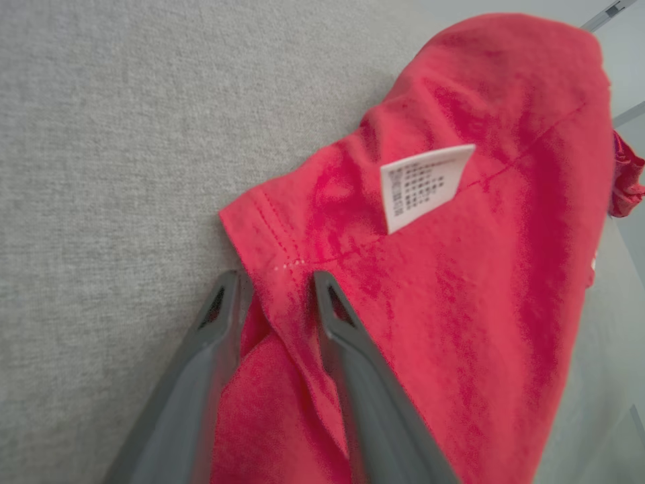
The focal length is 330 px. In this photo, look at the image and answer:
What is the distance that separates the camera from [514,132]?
15.3 cm

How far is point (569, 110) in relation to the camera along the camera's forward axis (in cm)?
14.9

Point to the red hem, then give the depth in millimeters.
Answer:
[256, 232], 107 millimeters

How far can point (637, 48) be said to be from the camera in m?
1.003

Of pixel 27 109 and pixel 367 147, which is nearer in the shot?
pixel 27 109

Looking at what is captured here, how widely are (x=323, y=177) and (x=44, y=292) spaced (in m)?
0.098

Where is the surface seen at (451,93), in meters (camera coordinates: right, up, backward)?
(0.059, 0.068, -0.158)

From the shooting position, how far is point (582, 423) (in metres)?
0.239

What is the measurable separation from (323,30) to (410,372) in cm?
20.0

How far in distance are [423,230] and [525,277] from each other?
0.153ft

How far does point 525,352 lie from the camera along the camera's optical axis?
0.135 meters

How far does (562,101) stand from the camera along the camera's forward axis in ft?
0.492

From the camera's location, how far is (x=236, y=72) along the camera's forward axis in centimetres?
14.6

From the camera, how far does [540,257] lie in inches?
5.62

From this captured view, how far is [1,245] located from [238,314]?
0.211 feet

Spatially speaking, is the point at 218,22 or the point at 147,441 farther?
the point at 218,22

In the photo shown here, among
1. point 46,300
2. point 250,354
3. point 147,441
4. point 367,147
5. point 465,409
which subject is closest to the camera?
point 147,441

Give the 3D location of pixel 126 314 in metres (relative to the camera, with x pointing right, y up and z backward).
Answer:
(-0.055, -0.021, -0.088)
